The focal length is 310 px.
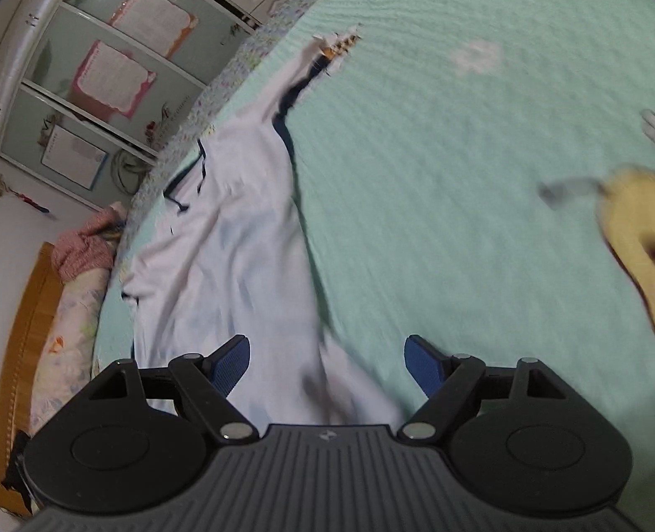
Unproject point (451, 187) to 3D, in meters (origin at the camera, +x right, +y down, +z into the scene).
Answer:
(0.074, -0.047, 0.171)

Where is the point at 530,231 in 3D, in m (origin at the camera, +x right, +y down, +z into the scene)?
(0.098, -0.017, 0.128)

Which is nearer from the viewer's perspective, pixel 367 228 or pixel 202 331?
pixel 367 228

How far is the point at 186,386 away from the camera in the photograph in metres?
0.07

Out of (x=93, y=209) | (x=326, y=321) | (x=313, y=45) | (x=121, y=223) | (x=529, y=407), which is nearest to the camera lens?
(x=529, y=407)

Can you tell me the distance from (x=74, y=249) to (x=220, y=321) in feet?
4.92

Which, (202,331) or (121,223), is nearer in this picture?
(202,331)

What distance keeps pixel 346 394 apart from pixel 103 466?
0.15 metres

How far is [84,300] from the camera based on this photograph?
3.459ft

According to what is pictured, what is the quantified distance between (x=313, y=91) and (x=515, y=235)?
33.2cm

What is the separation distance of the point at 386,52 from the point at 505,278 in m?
0.29

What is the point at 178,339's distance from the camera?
0.33 m

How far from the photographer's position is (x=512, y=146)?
14.9cm

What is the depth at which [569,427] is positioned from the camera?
45 millimetres

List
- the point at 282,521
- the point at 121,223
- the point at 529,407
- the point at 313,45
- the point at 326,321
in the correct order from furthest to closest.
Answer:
the point at 121,223, the point at 313,45, the point at 326,321, the point at 529,407, the point at 282,521

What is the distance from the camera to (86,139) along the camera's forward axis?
180.1 cm

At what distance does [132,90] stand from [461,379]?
2600 millimetres

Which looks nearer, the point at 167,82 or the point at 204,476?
the point at 204,476

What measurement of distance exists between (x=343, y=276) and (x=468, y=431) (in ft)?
0.52

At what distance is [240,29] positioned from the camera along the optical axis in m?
1.71

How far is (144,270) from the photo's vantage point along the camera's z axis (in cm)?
53.7

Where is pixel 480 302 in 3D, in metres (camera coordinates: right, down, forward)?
(0.073, 0.017, 0.135)

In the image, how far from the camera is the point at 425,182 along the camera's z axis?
187 millimetres
